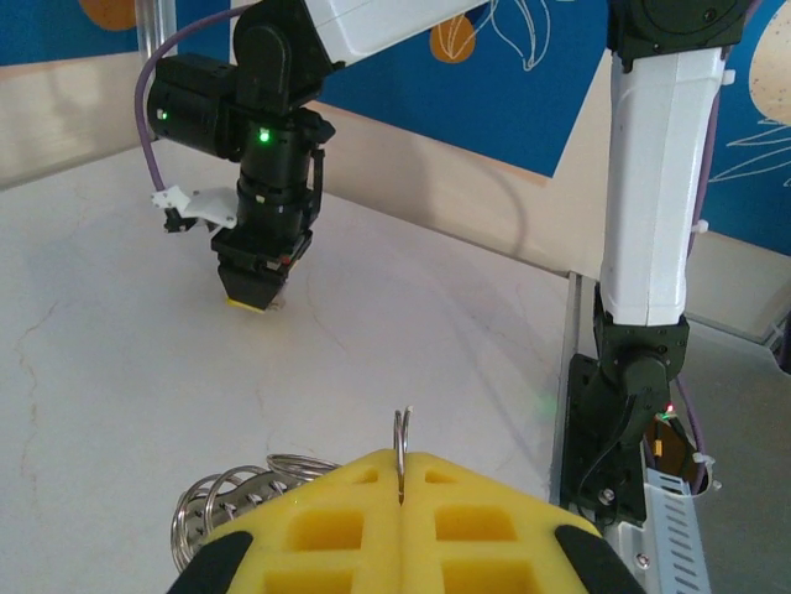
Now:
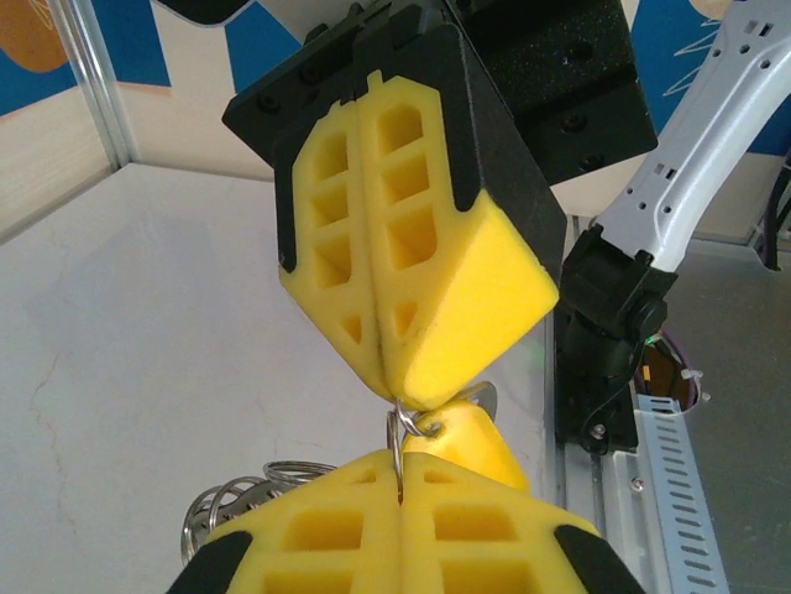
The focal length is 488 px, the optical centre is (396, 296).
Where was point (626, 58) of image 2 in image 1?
moved
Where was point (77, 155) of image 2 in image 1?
[119, 117]
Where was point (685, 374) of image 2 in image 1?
[697, 457]
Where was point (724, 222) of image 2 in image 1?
[744, 319]
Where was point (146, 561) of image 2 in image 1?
[107, 537]
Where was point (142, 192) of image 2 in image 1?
[175, 166]
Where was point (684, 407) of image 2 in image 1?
[693, 491]
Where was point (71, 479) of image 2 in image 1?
[43, 432]
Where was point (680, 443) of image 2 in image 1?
[688, 527]
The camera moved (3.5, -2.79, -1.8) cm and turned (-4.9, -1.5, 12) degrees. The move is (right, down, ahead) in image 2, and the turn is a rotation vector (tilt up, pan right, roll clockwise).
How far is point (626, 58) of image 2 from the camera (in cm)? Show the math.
Match in image 1: it moved, so can't triangulate
Depth ≈ 11.3 cm
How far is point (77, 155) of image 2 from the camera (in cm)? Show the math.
Match in image 1: (119, 117)
Lens distortion: small
With the camera's turn undone = (119, 117) rotated by (4.9, 1.5, -12) degrees = (92, 134)
Parallax in y = 134 − 155 = -21 px
Pixels from centre = 134 − 296 = -162 px
Depth = (focal length × move down − pixels from centre × move ahead) / parallax = (488 × (-2.79) − (-162) × (-1.8)) / (-21) = (-1361.52 − 291.6) / (-21) = -1653.12 / (-21) = 78.7 cm
